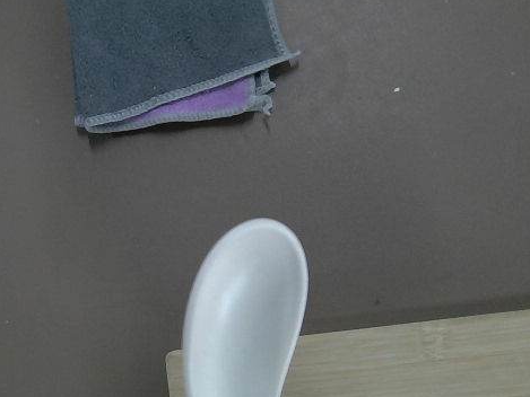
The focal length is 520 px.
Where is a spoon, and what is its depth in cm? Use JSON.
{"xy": [245, 307], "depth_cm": 16.6}
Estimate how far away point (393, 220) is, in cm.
29.4
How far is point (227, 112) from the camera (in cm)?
31.0
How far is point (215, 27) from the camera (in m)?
0.313
